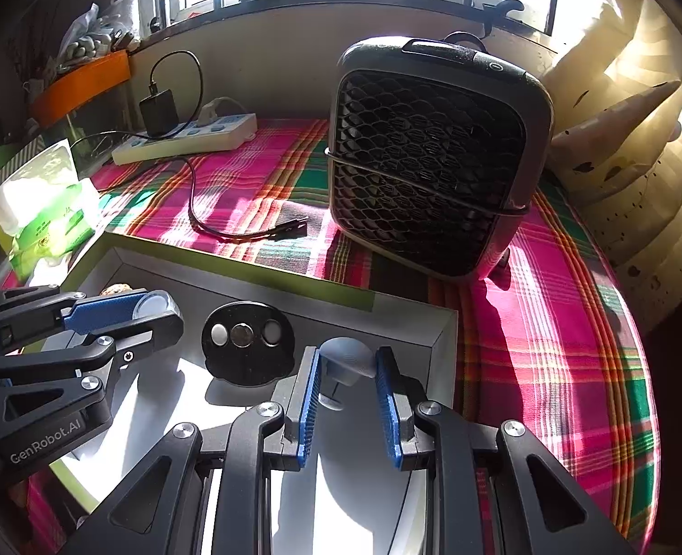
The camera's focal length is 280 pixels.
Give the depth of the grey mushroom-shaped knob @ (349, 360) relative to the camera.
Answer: Close to 4.3 in.
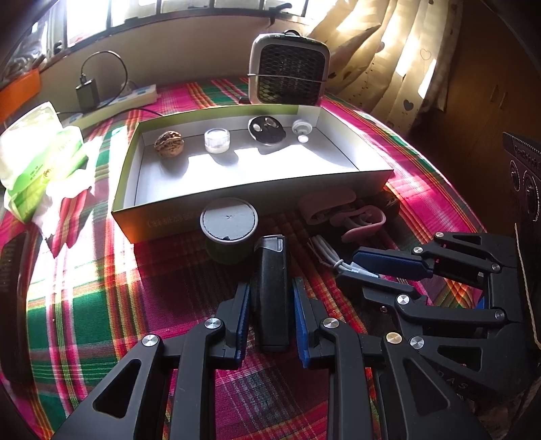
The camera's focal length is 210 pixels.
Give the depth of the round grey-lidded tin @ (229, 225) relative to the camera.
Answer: Close to 4.6 in.
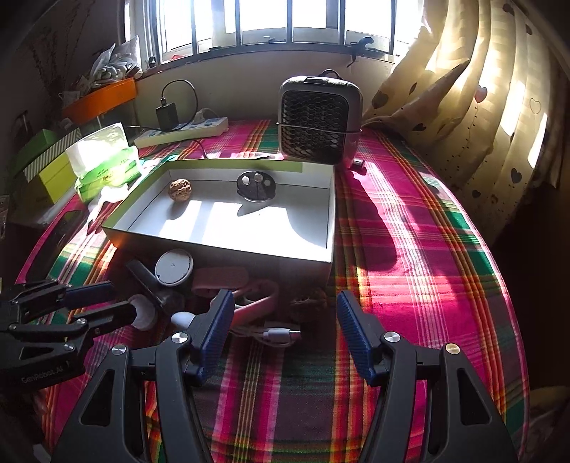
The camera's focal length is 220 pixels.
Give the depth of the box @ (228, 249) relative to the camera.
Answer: Close to 6.1 in.
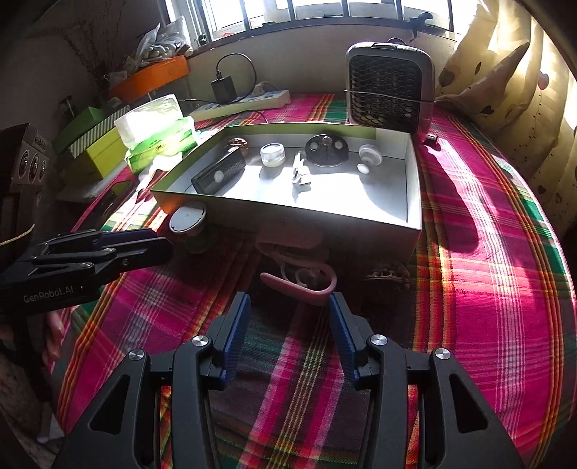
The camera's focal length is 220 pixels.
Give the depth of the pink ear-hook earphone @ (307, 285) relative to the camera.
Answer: Close to 5.2 in.
